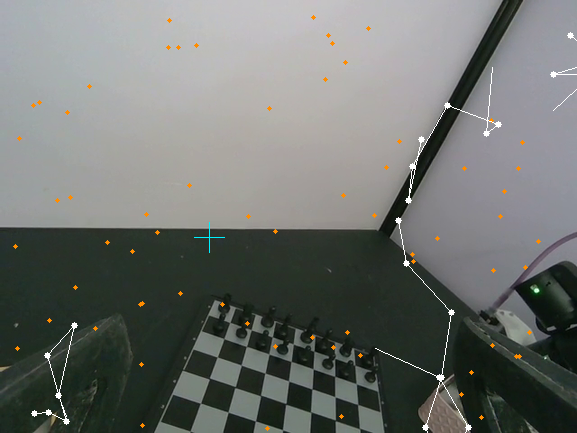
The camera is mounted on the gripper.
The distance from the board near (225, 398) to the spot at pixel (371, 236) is 0.645 m.
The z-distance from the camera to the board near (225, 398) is 0.395 m.
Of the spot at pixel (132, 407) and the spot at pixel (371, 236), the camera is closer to the spot at pixel (132, 407).
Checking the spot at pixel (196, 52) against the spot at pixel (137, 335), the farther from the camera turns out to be the spot at pixel (196, 52).
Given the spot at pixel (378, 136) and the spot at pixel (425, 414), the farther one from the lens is the spot at pixel (378, 136).
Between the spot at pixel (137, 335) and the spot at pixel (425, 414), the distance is 0.398 m.
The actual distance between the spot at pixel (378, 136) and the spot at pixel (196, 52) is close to 0.464 m.
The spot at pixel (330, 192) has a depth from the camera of 0.858 m.
